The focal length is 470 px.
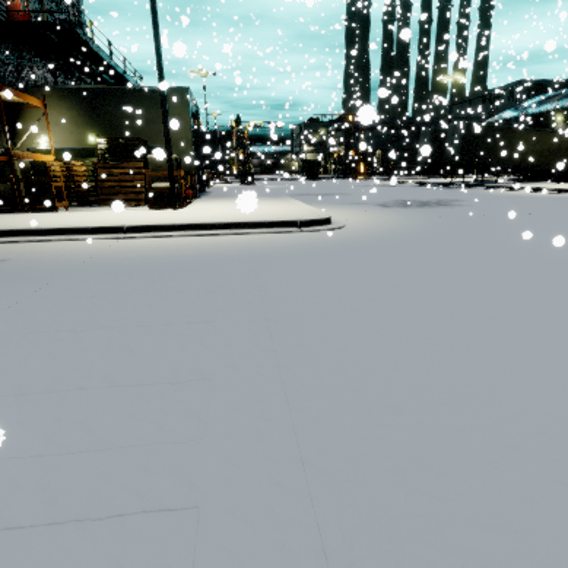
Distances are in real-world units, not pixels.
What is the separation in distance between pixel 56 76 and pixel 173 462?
1282 inches

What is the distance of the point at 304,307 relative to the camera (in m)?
5.21

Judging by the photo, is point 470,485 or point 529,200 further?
point 529,200

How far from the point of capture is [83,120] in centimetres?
2293

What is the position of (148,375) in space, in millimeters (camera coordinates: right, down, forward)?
(-1017, 706, 3498)

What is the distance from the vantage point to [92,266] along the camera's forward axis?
8.08 m

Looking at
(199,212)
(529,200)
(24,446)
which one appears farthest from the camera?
(529,200)

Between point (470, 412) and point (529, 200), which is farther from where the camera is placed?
point (529, 200)

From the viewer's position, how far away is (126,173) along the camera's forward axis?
21.2 metres

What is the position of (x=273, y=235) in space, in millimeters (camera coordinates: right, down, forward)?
(-224, -1085, 11358)

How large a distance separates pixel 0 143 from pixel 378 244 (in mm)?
19602

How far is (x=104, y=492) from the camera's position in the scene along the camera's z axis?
7.12 feet

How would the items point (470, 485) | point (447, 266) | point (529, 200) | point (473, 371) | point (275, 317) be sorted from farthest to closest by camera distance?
point (529, 200) > point (447, 266) > point (275, 317) > point (473, 371) > point (470, 485)

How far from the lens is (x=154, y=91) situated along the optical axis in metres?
23.0

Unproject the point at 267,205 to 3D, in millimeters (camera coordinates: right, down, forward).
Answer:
(-565, -2830, 17918)

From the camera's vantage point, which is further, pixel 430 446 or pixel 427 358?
pixel 427 358

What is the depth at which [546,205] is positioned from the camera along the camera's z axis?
1858 cm

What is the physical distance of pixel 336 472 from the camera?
2.26 meters

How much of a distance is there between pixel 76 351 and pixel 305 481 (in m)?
2.70

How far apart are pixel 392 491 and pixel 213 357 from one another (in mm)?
2078

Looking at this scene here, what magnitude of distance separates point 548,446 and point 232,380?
6.75 feet

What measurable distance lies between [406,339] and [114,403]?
2.46 metres

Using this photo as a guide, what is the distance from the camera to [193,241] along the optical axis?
1071 centimetres
